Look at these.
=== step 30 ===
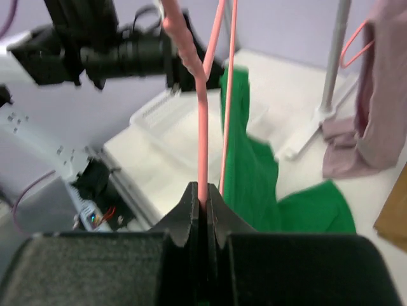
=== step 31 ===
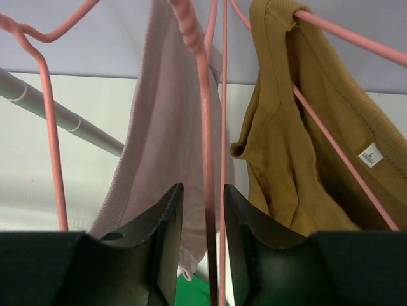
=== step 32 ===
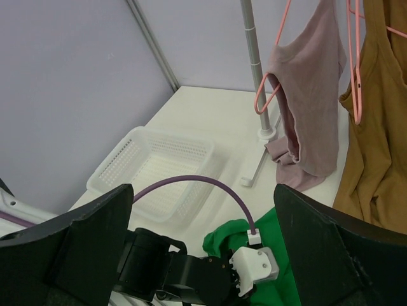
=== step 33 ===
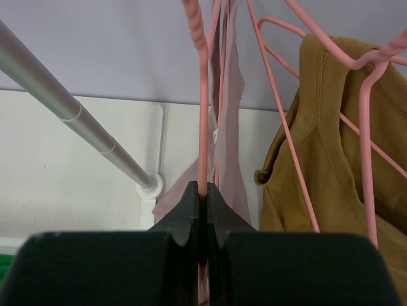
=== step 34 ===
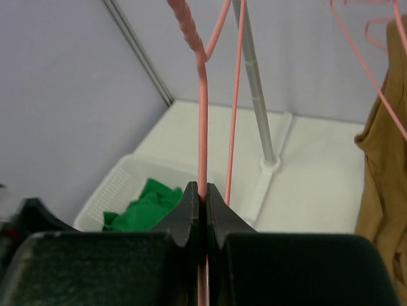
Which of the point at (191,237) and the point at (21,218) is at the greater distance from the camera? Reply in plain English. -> The point at (21,218).
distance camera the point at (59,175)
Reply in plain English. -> The depth is 0.794 m.
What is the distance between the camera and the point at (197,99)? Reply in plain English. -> Somewhere near 0.982 m.
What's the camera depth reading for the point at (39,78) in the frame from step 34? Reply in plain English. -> Estimated at 0.681 m.
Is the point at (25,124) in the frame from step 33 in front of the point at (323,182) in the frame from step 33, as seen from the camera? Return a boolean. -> False
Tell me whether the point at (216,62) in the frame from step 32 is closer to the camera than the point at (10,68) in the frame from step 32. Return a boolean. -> False
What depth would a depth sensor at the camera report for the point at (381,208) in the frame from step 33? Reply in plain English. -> Its depth is about 0.259 m.
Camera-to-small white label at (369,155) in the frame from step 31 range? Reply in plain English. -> The small white label at (369,155) in the frame from step 31 sits about 0.165 m away.
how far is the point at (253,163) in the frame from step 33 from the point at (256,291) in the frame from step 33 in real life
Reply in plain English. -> Approximately 0.509 m.
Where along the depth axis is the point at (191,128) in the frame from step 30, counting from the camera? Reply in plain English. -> Somewhere near 0.808 m.
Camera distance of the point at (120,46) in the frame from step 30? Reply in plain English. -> 0.306 m, roughly.
